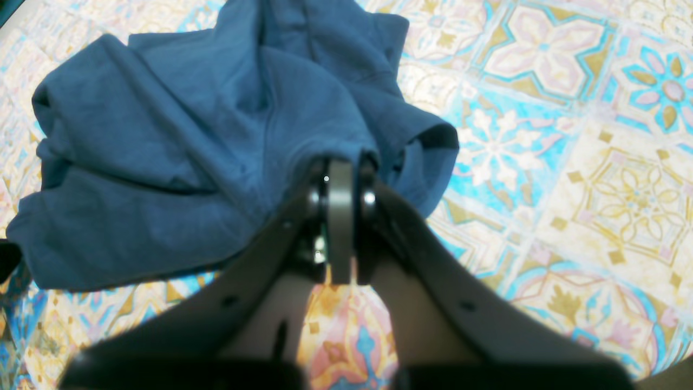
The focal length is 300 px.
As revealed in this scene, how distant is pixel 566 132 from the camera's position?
0.671 feet

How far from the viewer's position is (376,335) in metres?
0.199

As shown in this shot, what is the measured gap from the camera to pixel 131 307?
260mm

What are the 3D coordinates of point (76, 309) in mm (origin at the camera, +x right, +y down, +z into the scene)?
(-262, 110, 283)

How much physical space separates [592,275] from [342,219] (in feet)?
0.566

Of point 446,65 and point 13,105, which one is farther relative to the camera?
point 13,105

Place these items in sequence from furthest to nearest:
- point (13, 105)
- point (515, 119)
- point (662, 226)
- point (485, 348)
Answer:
point (13, 105)
point (515, 119)
point (662, 226)
point (485, 348)

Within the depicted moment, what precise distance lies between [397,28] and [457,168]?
0.142 metres

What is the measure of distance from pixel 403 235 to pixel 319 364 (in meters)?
0.169

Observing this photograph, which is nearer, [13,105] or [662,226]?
[662,226]

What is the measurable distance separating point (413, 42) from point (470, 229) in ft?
0.569

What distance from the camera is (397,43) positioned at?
261 mm

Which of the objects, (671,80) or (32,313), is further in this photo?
(32,313)

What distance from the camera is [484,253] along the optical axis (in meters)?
0.195

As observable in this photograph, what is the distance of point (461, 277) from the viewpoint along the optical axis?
0.066 m

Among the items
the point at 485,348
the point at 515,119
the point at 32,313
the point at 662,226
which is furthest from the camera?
the point at 32,313

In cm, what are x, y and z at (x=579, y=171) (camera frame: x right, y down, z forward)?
(15.3, -1.6, 19.5)

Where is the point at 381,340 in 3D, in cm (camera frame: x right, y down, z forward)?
(2.3, 9.6, 19.7)

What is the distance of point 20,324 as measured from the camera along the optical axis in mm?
300

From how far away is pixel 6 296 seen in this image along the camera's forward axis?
31.9 cm

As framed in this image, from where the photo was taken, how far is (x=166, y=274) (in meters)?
0.253

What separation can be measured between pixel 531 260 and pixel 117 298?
343 millimetres

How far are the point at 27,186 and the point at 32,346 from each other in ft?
0.664
